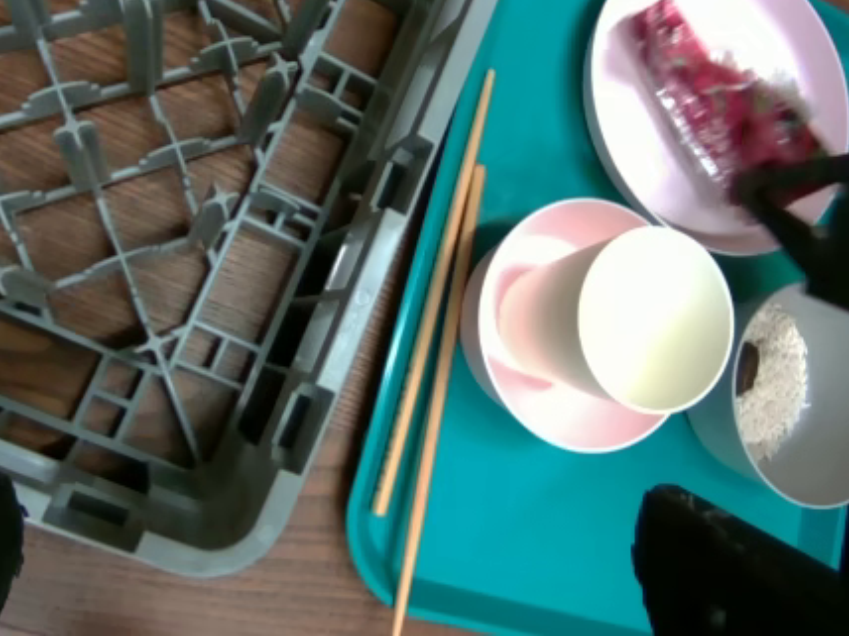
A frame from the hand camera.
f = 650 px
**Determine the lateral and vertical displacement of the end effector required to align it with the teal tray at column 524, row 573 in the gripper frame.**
10.1 centimetres right / 21.2 centimetres down

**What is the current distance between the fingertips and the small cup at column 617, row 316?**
20.5 centimetres

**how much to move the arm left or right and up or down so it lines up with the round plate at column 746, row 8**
25.3 centimetres right / 5.0 centimetres up

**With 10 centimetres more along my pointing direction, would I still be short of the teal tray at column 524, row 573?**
Yes

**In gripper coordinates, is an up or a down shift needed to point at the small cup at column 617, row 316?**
Down

